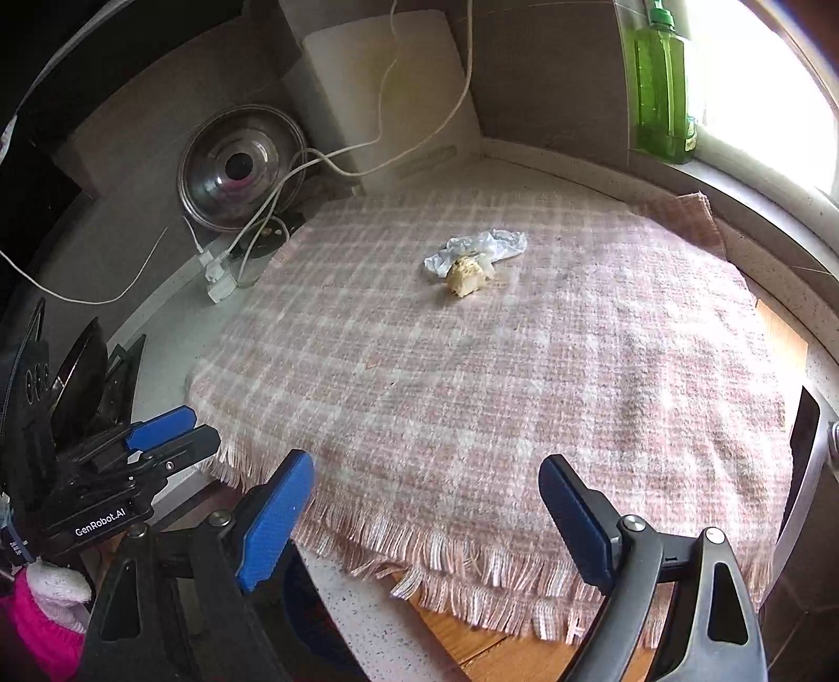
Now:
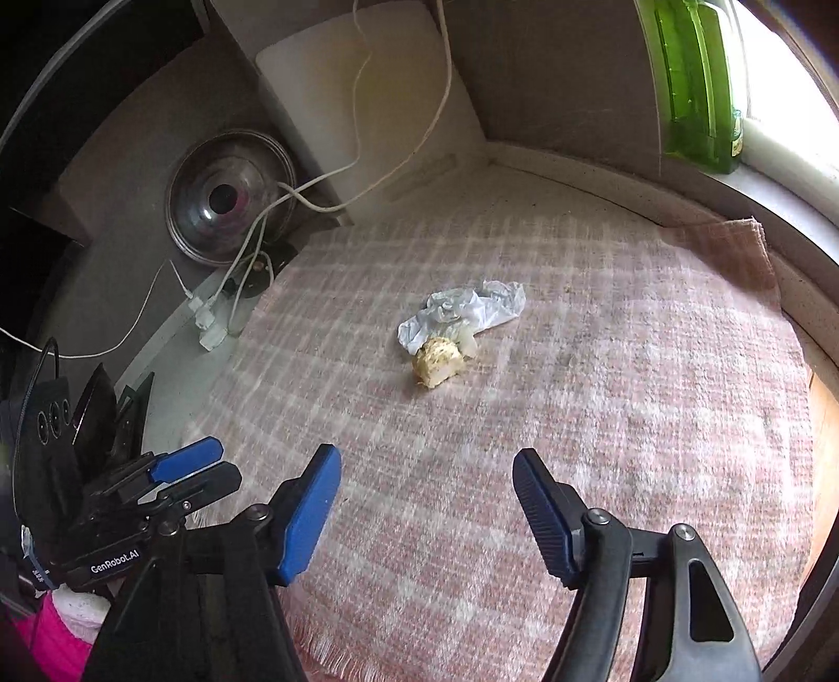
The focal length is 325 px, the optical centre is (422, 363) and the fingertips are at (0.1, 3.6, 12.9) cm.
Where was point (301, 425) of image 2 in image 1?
[336, 337]
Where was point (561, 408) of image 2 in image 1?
[567, 301]
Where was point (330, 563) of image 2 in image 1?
[384, 435]
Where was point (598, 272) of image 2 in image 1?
[580, 228]
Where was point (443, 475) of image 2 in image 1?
[483, 349]
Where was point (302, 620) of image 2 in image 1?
[351, 507]
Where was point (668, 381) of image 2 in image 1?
[642, 289]
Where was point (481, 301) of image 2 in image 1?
[494, 241]
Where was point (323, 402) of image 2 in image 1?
[357, 317]
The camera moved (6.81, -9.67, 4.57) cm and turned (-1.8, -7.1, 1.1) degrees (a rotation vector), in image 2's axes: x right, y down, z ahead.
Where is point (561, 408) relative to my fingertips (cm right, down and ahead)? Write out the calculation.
In image 1: (567, 301)
Lens distortion: too large to triangulate
Depth ≈ 20.4 cm
Right of the camera ≈ 9.4 cm
Down from the camera ≈ 3.1 cm
Offset = (right, down, depth) - fingertips = (9.4, 3.1, 20.4) - (0.1, 3.6, 12.9) = (9.3, -0.5, 7.5) cm
Between the fingers? no
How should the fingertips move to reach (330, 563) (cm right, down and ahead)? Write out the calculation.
In image 1: (384, 435)
Lens distortion: too large to triangulate
Depth ≈ 19.4 cm
Right of the camera ≈ -6.7 cm
Down from the camera ≈ 14.4 cm
Offset = (right, down, depth) - fingertips = (-6.7, 14.4, 19.4) - (0.1, 3.6, 12.9) = (-6.8, 10.8, 6.5) cm
Between the fingers? no
